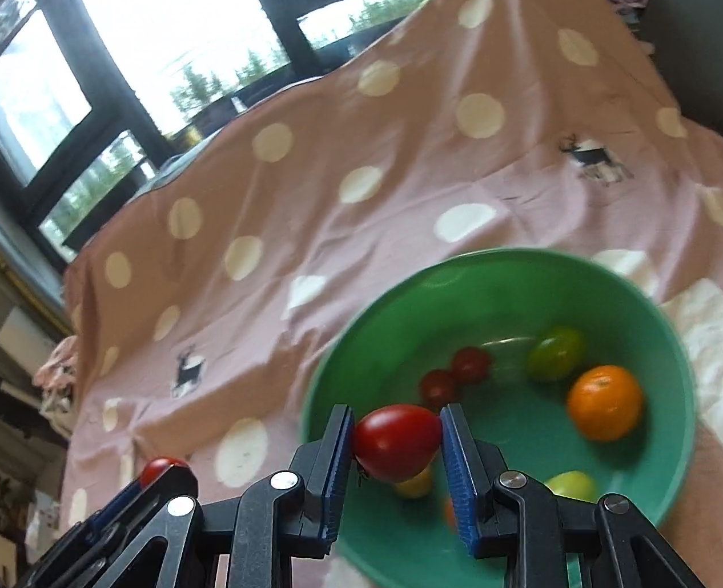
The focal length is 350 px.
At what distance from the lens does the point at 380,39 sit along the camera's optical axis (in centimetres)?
48.2

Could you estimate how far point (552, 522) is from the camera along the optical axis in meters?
0.053

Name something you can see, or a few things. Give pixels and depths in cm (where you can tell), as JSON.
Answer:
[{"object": "yellowish fruit", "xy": [415, 484]}, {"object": "bowl", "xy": [679, 446], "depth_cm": 9.0}, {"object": "green fruit", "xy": [557, 353], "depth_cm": 19.5}]

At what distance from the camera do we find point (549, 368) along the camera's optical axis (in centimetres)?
19.7

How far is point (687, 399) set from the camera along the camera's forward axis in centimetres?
9.6

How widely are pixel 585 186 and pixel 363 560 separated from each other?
39.6 cm

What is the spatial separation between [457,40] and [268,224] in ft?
1.319

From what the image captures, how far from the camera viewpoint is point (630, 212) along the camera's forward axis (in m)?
0.283

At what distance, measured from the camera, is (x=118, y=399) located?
0.451 meters

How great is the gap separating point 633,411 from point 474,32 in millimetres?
526

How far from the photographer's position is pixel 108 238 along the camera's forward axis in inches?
21.73

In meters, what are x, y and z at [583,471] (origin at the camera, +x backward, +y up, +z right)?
(-0.155, -0.102, 0.127)

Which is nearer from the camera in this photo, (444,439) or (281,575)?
(281,575)

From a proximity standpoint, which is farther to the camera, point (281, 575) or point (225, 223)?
point (225, 223)

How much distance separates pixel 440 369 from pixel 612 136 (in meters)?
0.382

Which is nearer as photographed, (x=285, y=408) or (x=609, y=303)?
(x=609, y=303)

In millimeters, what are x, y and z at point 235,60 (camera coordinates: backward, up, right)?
(-988, 824, -462)

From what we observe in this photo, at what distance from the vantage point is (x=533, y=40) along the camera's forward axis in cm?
34.8
